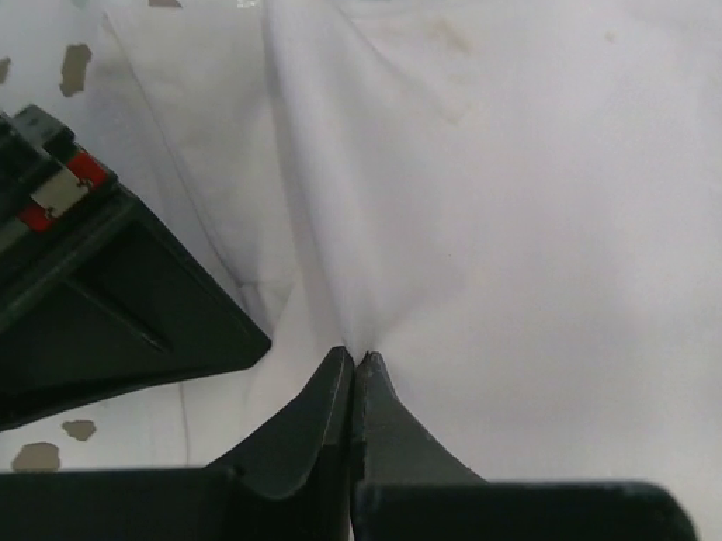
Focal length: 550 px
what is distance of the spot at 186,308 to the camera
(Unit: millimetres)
160 mm
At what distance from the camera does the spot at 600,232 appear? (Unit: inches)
7.1 in
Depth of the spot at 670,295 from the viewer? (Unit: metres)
0.177 m
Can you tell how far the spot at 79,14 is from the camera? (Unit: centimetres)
20.4 cm
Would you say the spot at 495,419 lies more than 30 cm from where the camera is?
no
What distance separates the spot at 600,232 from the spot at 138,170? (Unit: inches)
6.6 in
